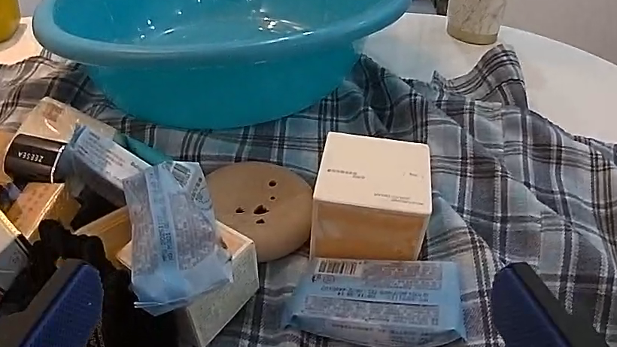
If this photo were rotated 90 degrees clockwise, would the blue wet-wipe packet at x=375, y=302 end up above or below the round wooden disc?
=> Below.
If a divider is placed between the round wooden disc and the blue wet-wipe packet at x=375, y=302, on which side of it in the image does the blue wet-wipe packet at x=375, y=302 end up, right or left?
=> Right.
